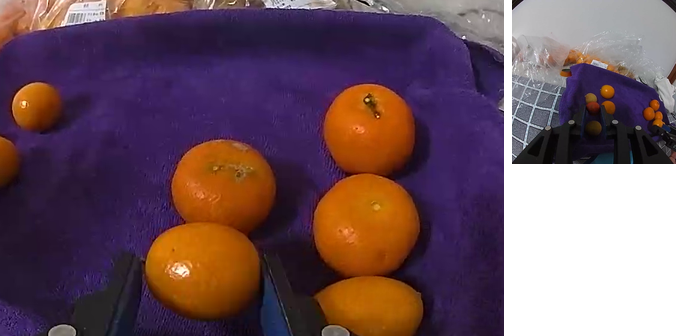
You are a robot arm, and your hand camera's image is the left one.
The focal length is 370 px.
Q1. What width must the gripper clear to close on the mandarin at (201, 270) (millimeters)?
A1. About 34 mm.

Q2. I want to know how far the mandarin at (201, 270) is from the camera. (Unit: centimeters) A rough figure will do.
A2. About 10 cm.

